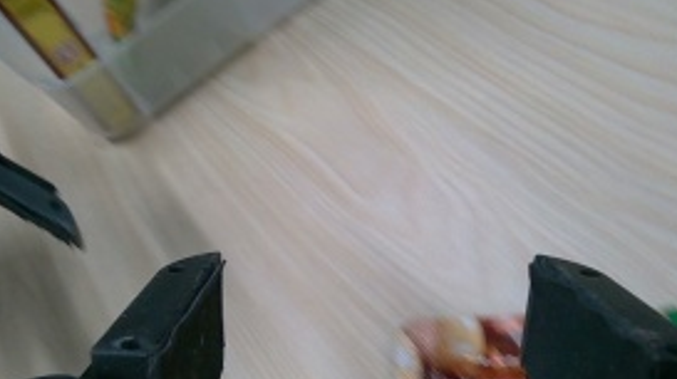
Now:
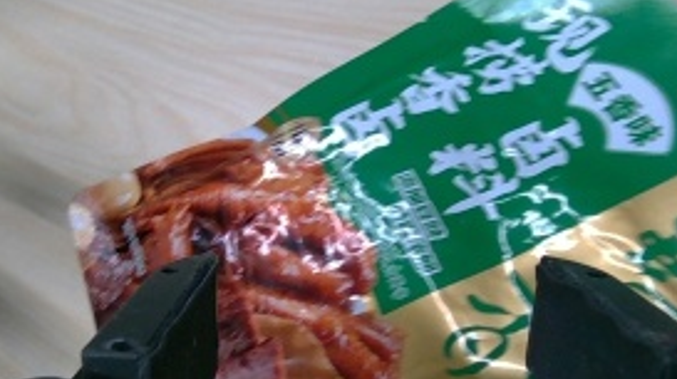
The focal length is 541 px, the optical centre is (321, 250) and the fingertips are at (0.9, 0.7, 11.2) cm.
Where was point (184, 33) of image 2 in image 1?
[556, 159]
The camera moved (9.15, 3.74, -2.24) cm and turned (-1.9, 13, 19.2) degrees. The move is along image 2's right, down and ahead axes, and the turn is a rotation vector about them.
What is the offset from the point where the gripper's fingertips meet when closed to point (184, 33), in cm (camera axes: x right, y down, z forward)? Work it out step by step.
Match in image 1: (556, 159)
Lens distortion: small
Corrected for the turn = (556, 159) rotated by (1.9, -13, -19.2) degrees = (382, 98)
Disparity in x = 382 − 184 = 198 px
Pixels from centre = 382 − 321 = 61 px
Depth = (focal length × move right − pixels from centre × move ahead) ÷ disparity = (541 × 9.15 − 61 × (-2.24)) ÷ 198 = (4950.15 − (-136.64)) ÷ 198 = 5086.79 ÷ 198 = 25.7 cm
Right of the camera = (x − centre x) × depth ÷ focal length = (184 − 321) × 25.7 ÷ 541 = -6.5 cm
Down from the camera = (y − centre y) × depth ÷ focal length = (33 − 250) × 25.7 ÷ 541 = -10.3 cm
From the fingertips = (right, down, depth) − fingertips = (-6.5, -10.3, 25.7) − (0.9, 0.7, 11.2) = (-7.4, -11.0, 14.5) cm
Would the fingertips close on that exact spot? no
